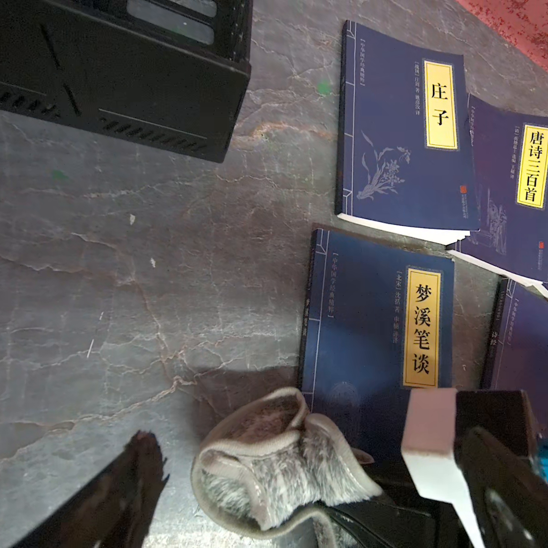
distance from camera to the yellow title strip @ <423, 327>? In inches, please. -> 10.8
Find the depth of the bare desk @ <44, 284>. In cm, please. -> 17.4
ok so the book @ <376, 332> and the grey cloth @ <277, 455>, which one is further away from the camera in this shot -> book
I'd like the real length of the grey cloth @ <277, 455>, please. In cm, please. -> 8.9
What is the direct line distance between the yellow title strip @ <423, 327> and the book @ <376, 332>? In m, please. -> 0.049
